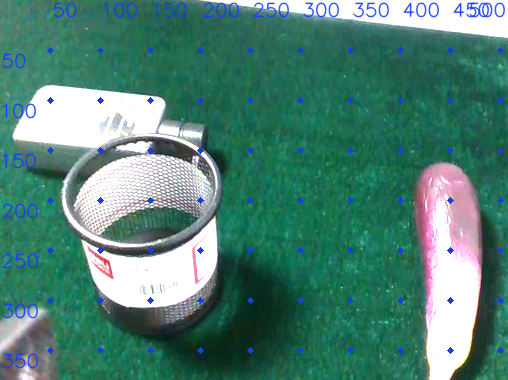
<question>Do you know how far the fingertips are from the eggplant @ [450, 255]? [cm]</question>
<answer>Around 32.6 centimetres</answer>
